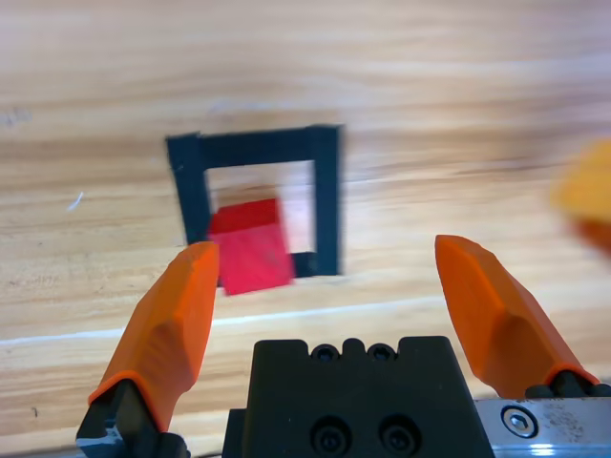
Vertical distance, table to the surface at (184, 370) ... 5.6 inches
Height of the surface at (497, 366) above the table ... 5.9 inches
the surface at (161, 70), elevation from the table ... 0.0 inches
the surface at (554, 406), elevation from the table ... 7.0 inches
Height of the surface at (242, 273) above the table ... 1.7 inches
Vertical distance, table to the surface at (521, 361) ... 6.2 inches
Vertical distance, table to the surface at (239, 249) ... 1.7 inches
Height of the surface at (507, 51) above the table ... 0.0 inches
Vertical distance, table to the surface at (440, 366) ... 6.7 inches
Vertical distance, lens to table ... 8.7 inches
